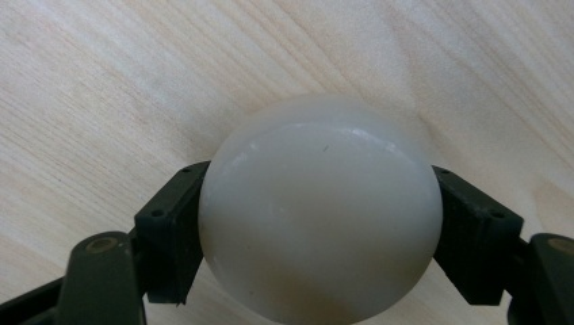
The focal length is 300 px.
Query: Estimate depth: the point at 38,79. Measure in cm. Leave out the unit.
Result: 9.7
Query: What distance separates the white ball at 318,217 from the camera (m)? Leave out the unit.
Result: 0.072
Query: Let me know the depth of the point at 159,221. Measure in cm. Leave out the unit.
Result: 6.5
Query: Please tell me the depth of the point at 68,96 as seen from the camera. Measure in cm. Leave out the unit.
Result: 9.9
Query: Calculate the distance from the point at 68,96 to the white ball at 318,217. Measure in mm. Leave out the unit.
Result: 94
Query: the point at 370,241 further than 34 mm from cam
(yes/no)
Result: yes
